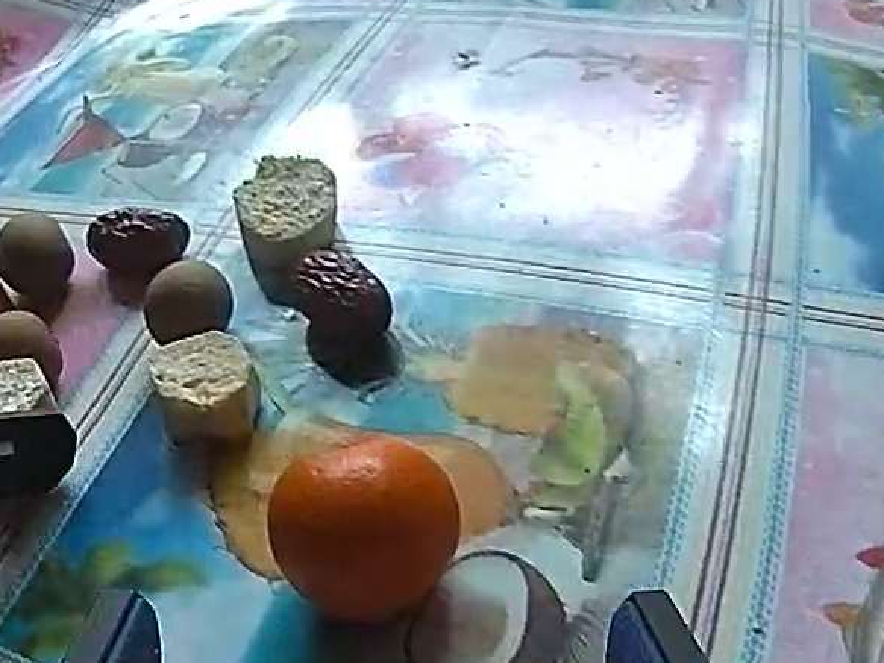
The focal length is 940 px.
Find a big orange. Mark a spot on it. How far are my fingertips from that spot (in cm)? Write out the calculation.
Where the fingertips would meet: pixel (376, 634), depth ≈ 12.9 cm
Big orange: pixel (366, 528), depth ≈ 15.9 cm
Forward = object depth - fingertip depth = 15.9 - 12.9 = 3.0 cm
Right of the fingertips ≈ -0.2 cm
Down from the fingertips ≈ -1.1 cm
Total distance = √(forward² + right² + down²) = √(3.0² + (-0.2)² + (-1.1)²) = 3.2 cm
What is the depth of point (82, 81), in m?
0.36
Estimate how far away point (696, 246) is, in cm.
23.1
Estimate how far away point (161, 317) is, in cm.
22.6
